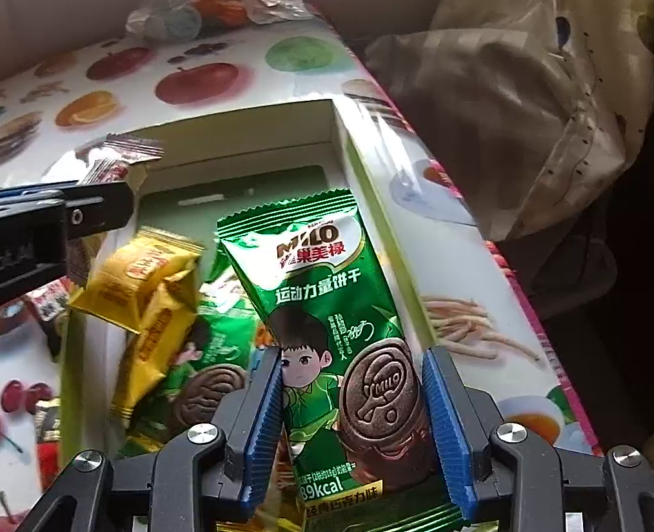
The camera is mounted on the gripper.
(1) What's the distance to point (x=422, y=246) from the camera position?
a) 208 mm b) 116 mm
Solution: a
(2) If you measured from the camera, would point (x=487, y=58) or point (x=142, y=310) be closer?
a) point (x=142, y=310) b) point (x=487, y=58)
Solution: a
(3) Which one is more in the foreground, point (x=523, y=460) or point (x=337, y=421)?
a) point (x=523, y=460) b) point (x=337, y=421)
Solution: a
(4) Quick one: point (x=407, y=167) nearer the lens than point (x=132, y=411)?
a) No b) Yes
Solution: a
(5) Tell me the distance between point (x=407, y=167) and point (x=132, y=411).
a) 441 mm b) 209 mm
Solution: b
